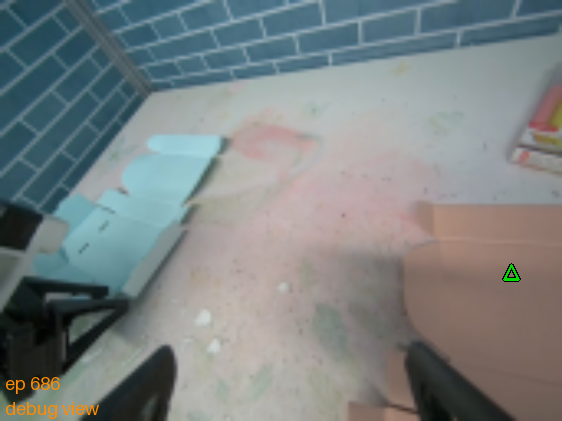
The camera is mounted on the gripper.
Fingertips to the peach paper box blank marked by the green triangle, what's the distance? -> Measured at the fingertips, my distance to the peach paper box blank marked by the green triangle is 22.5 centimetres.
